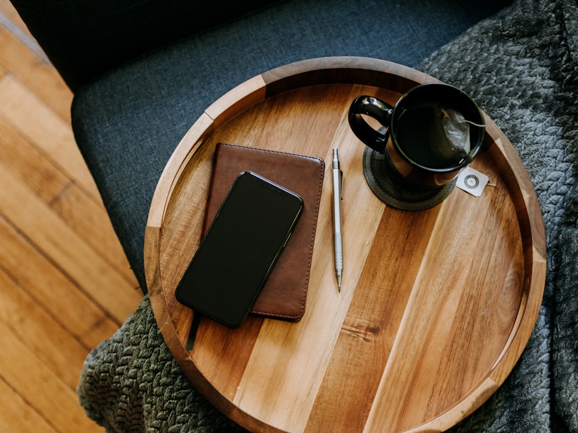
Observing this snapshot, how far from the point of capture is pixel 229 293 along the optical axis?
63cm

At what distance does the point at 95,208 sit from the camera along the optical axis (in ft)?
4.04

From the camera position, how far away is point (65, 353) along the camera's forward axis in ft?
3.79

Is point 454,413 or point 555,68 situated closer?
point 454,413

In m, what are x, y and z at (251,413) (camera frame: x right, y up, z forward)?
(-0.05, -0.27, 0.64)

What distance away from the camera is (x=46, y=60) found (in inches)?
51.5

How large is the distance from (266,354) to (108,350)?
308 mm

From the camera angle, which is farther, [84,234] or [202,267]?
[84,234]

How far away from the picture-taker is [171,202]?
0.69 metres

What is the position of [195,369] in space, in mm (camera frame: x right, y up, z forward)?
(-127, -207, 627)

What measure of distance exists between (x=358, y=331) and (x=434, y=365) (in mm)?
117

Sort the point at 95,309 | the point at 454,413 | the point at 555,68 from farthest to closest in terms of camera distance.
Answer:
the point at 95,309
the point at 555,68
the point at 454,413

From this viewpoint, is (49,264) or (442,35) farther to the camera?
(49,264)

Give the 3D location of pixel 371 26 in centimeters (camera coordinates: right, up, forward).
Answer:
(17, 40, 97)

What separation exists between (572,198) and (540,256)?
214mm

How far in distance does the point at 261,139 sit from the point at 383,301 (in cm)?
31

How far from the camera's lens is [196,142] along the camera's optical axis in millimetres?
687

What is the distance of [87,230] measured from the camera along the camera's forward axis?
3.99ft

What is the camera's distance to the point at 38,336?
1158 millimetres

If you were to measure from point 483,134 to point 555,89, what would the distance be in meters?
0.42

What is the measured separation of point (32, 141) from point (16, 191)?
0.47 feet

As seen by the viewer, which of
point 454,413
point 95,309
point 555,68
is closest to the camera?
point 454,413

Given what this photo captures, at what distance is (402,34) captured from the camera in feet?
3.21
